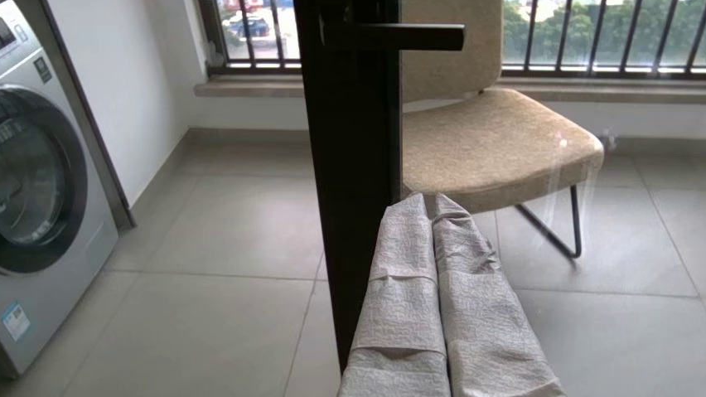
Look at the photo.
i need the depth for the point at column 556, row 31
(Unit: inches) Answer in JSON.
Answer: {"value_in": 79.8}
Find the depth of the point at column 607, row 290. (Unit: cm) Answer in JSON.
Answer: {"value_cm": 153.9}
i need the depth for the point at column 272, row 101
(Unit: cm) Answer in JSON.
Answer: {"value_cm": 221.6}
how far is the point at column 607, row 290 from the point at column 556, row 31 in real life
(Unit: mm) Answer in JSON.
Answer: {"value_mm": 1013}
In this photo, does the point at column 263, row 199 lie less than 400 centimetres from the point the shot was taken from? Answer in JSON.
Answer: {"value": true}
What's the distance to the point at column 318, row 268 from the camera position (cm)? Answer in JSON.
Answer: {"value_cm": 170.5}
